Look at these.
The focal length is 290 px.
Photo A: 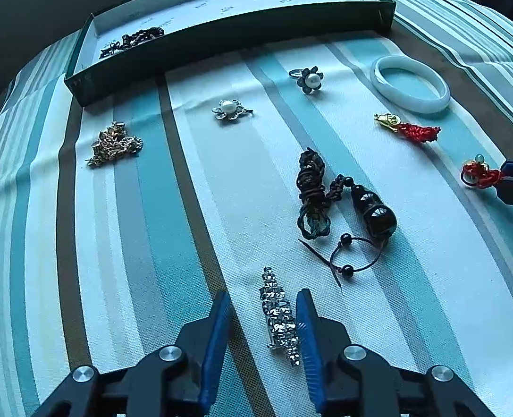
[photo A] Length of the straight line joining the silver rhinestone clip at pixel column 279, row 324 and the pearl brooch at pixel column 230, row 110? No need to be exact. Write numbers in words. Fourteen centimetres
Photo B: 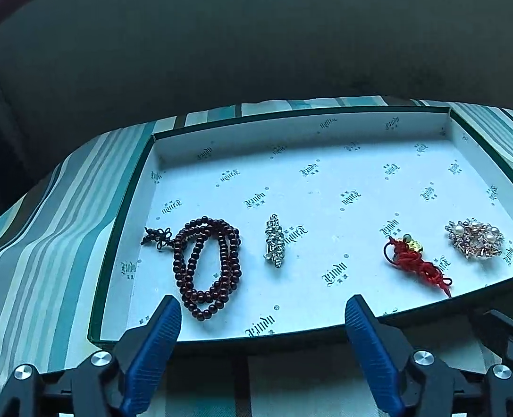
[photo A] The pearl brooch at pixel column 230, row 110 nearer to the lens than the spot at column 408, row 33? Yep
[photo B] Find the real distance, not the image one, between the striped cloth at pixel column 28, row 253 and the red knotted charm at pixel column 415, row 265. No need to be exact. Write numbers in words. Thirty-five centimetres
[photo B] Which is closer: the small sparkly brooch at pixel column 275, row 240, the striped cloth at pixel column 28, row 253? The small sparkly brooch
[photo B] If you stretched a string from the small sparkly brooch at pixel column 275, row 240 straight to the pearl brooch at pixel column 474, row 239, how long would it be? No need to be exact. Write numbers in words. Fifteen centimetres
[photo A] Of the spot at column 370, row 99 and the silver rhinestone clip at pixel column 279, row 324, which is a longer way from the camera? The spot at column 370, row 99
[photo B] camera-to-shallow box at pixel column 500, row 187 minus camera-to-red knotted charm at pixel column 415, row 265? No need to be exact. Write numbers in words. Four centimetres
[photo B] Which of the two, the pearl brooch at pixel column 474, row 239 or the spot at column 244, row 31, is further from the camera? The spot at column 244, row 31
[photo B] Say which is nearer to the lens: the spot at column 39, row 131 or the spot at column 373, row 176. The spot at column 373, row 176
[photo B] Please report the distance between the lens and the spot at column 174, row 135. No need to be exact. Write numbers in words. Twenty-eight centimetres
